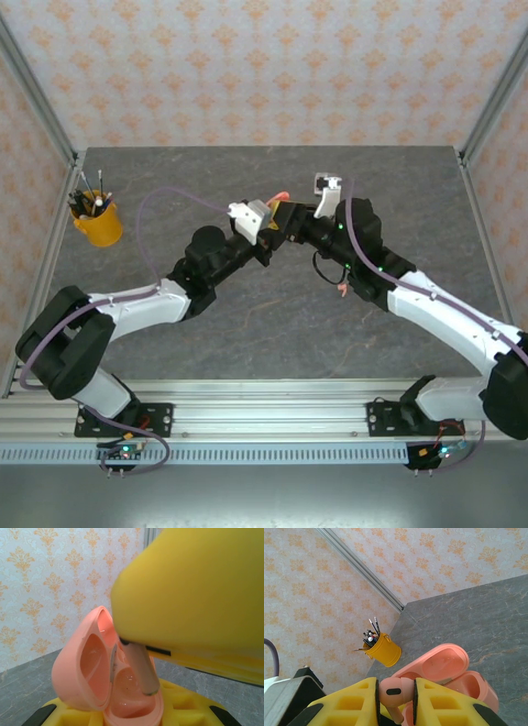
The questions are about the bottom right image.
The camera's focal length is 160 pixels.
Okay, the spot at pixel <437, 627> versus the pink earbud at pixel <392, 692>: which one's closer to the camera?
The pink earbud at pixel <392, 692>.
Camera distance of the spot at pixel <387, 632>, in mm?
Roughly 855 mm.
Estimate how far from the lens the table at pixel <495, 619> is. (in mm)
Roughly 427 mm.
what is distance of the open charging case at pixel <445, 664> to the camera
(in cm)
Roughly 10.4 cm.
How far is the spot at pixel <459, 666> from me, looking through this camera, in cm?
Roughly 9.9 cm.
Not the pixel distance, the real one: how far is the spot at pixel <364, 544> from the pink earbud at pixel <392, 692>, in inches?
Roughly 27.4 in.
